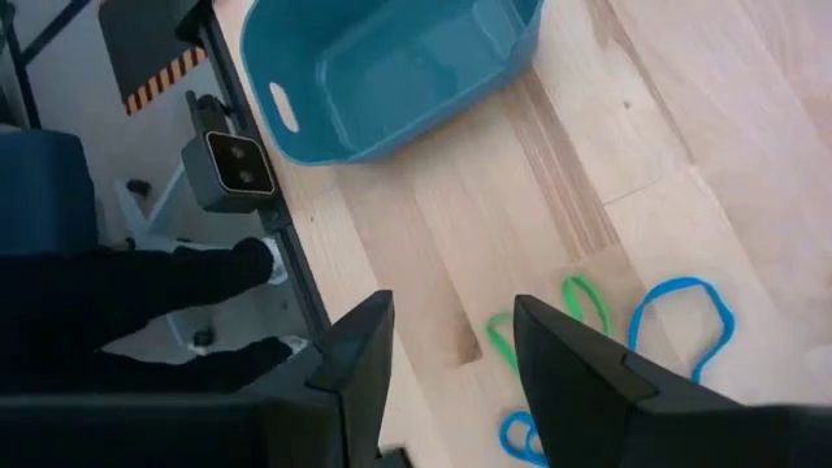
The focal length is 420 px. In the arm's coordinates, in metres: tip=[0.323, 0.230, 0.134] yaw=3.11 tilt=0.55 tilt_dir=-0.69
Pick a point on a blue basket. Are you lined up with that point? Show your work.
Blue basket: at (373, 66)
Going straight down, the gripper lands at: (543, 262)
Offset right in the picture ≈ -0.106 m
Offset up in the picture ≈ 0.121 m
Picture right, in the arm's axes = (cos(yaw), sin(yaw)) = (cos(3.11), sin(3.11)) = (-1.000, 0.032)
Picture up, in the arm's axes = (-sin(yaw), cos(yaw)) = (-0.032, -1.000)
Move = offset right · picture right + offset up · picture up = -0.106 · (-1.000, 0.032) + 0.121 · (-0.032, -1.000) = (0.102, -0.124) m
Target = tip + move = (0.323, 0.230) + (0.102, -0.124) = (0.425, 0.106) m
Length of the move = √(0.102² + (-0.124)²) = 0.161 m
Lined up (within 0.02 m)? 0.161 ≥ 0.02, so no
